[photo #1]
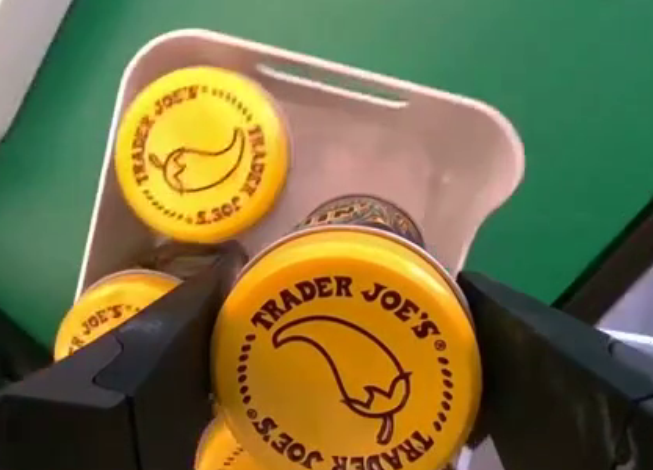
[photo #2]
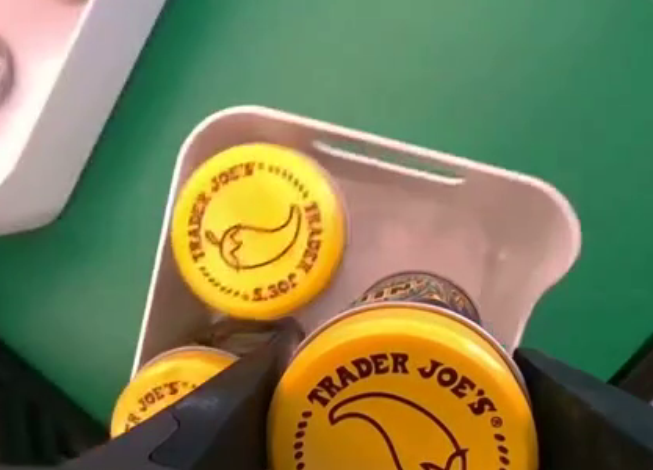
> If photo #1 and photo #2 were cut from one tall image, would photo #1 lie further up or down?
down
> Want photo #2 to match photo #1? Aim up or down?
down
